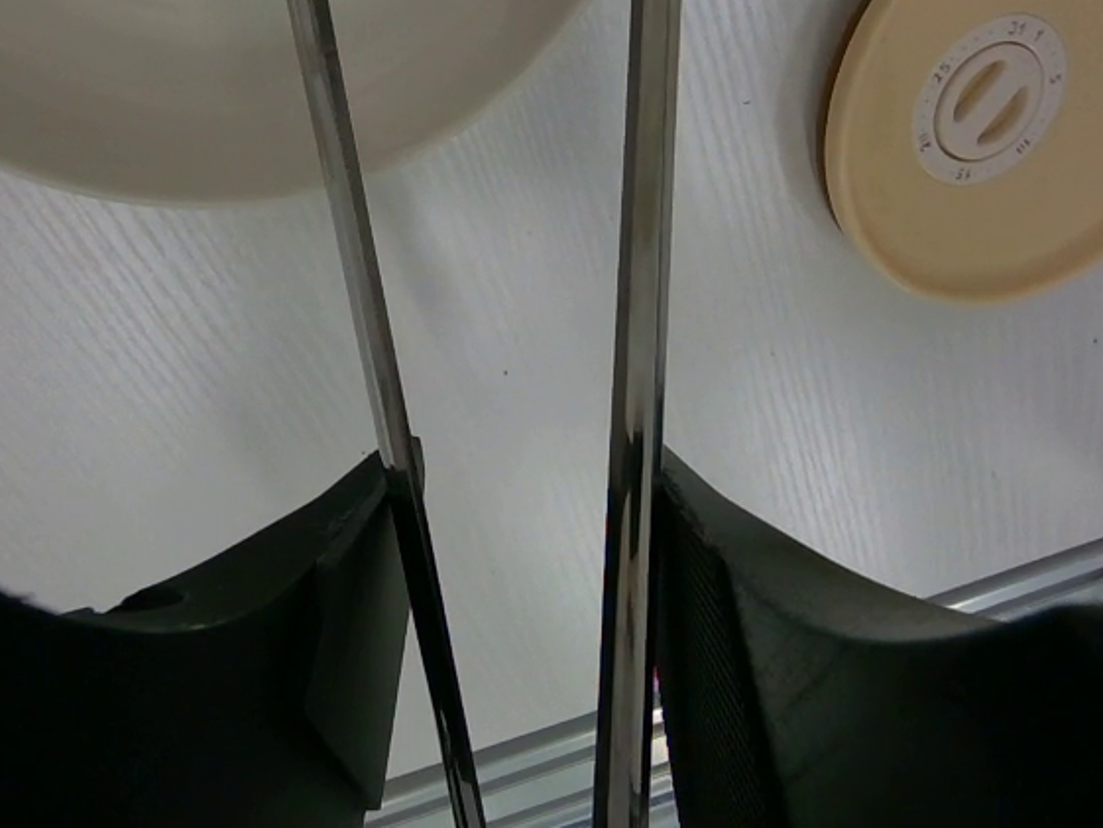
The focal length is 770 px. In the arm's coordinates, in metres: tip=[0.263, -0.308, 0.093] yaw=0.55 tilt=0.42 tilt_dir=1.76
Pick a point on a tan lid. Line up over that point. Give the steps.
Tan lid: at (982, 124)
Going straight down, the gripper lands at: (481, 295)
Error right in the picture ≈ 0.133 m
Error up in the picture ≈ 0.046 m
Picture right, in the arm's axes = (cos(yaw), sin(yaw)) = (cos(0.55), sin(0.55)) = (0.853, 0.523)
Picture up, in the arm's axes = (-sin(yaw), cos(yaw)) = (-0.523, 0.853)
Move = error right × picture right + error up × picture up = 0.133 × (0.853, 0.523) + 0.046 × (-0.523, 0.853) = (0.089, 0.109) m
Goal = tip + move = (0.263, -0.308) + (0.089, 0.109) = (0.352, -0.199) m
Length of the move = √(0.089² + 0.109²) = 0.141 m
Lined up to begin with (within 0.02 m)? 0.141 ≥ 0.02, so no
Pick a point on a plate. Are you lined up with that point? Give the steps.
Plate: at (89, 32)
Going straight down, the gripper lands at: (481, 295)
Error right in the picture ≈ -0.086 m
Error up in the picture ≈ 0.073 m
Picture right, in the arm's axes = (cos(yaw), sin(yaw)) = (cos(0.55), sin(0.55)) = (0.853, 0.523)
Picture up, in the arm's axes = (-sin(yaw), cos(yaw)) = (-0.523, 0.853)
Move = error right × picture right + error up × picture up = -0.086 × (0.853, 0.523) + 0.073 × (-0.523, 0.853) = (-0.112, 0.017) m
Goal = tip + move = (0.263, -0.308) + (-0.112, 0.017) = (0.151, -0.291) m
Length of the move = √((-0.112)² + 0.017²) = 0.113 m
Lined up (within 0.02 m)? 0.113 ≥ 0.02, so no
